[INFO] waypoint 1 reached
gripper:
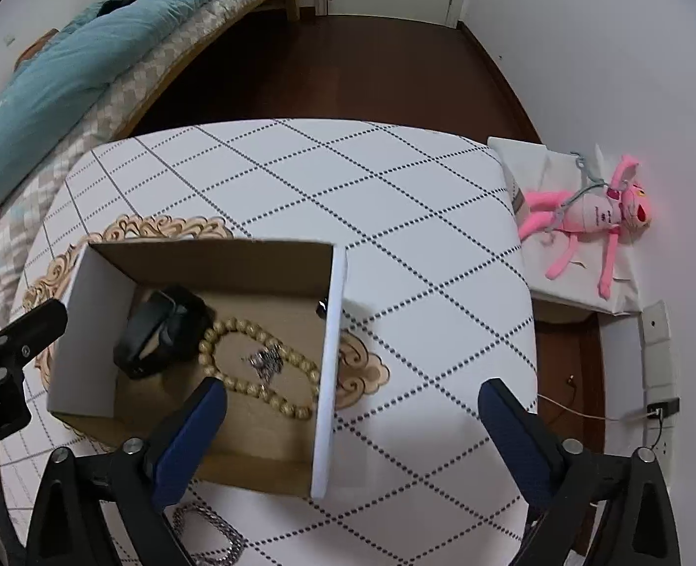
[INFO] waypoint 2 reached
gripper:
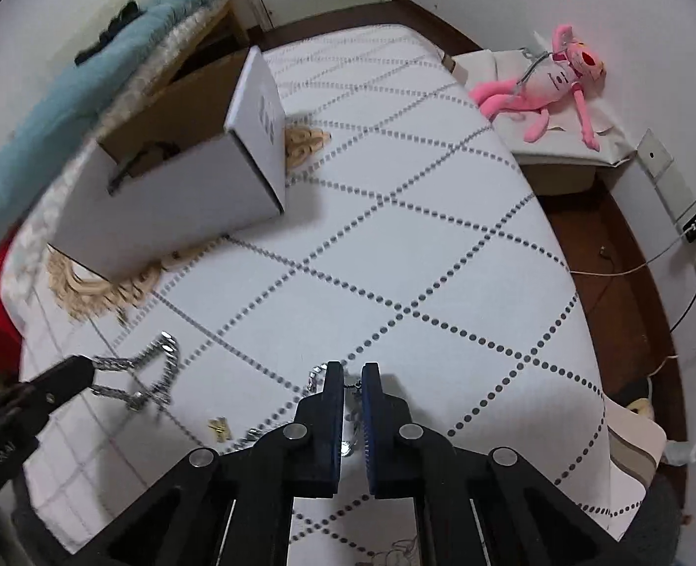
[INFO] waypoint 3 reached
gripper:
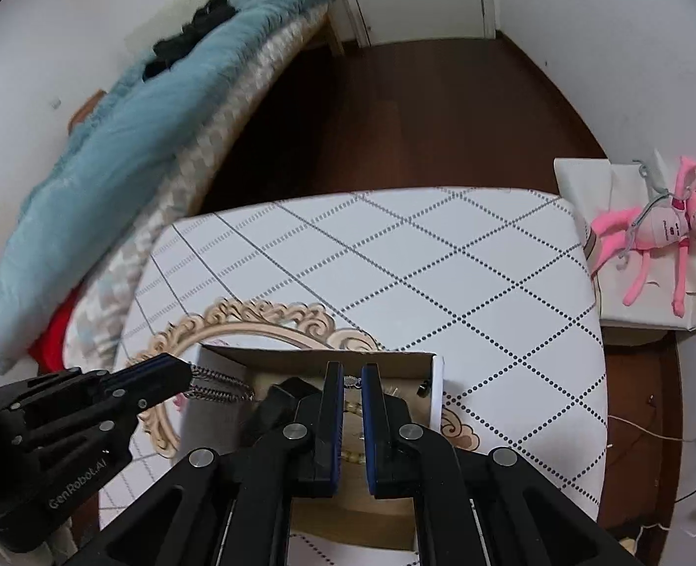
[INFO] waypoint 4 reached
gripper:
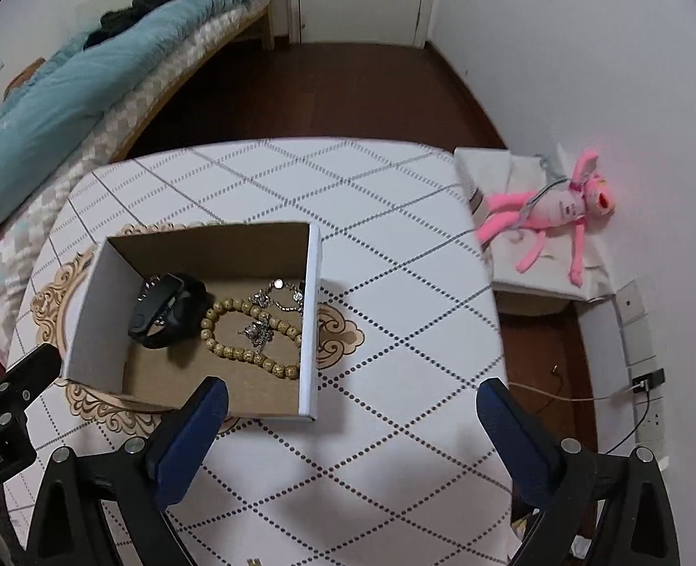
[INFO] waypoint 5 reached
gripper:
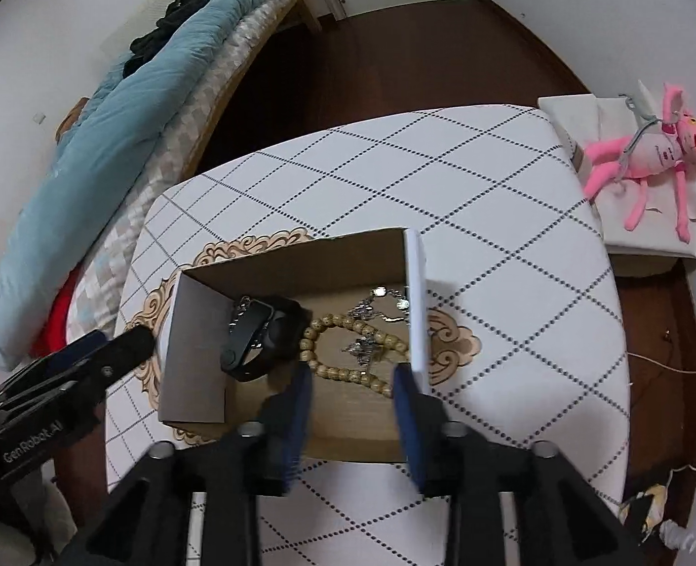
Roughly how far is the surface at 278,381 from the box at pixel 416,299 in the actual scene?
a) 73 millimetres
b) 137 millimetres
b
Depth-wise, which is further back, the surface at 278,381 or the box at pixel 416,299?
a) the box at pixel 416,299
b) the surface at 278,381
b
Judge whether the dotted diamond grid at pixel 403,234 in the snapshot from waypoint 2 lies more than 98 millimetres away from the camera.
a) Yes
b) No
a
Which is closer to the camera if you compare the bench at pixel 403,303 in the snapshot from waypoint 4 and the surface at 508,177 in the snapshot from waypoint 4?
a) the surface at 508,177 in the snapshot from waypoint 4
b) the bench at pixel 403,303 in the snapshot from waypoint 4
b
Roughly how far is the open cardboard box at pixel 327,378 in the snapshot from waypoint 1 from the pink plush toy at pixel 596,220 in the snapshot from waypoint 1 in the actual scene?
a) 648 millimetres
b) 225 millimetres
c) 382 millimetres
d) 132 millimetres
a
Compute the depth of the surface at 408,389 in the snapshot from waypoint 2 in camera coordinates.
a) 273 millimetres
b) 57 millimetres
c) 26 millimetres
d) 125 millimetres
d
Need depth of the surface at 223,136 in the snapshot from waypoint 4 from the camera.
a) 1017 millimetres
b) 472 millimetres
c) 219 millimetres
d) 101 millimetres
a
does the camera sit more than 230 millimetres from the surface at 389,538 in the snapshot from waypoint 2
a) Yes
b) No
b
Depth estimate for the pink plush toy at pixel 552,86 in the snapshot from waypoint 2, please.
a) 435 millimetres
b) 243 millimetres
a
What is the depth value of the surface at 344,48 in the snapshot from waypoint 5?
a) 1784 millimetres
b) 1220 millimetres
b
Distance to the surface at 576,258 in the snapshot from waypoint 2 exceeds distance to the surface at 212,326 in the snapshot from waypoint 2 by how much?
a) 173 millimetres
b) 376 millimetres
b
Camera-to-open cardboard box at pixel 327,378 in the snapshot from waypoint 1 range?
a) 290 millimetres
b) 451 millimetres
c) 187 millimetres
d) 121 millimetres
d
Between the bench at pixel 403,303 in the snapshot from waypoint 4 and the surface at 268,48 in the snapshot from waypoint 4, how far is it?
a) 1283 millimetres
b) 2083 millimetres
b
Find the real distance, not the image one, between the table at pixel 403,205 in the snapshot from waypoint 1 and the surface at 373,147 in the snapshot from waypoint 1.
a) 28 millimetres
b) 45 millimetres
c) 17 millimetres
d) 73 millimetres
d
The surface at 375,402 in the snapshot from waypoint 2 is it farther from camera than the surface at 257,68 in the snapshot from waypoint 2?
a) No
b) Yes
a
